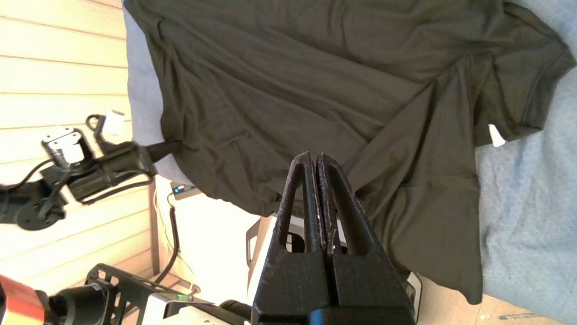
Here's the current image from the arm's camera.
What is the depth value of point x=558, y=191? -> Its depth is about 13.0 in.
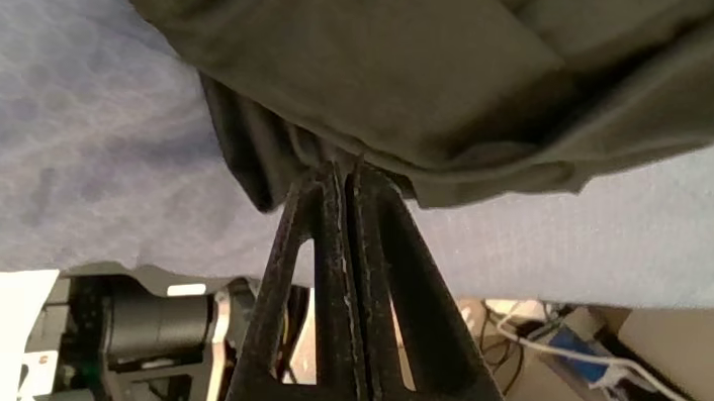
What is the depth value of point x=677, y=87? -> Its depth is about 10.8 in.
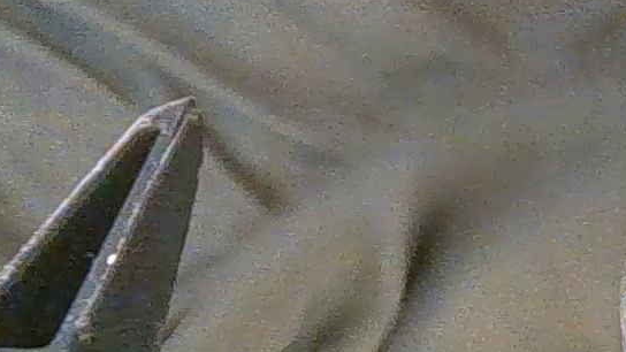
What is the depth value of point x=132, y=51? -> Its depth is about 11.4 in.
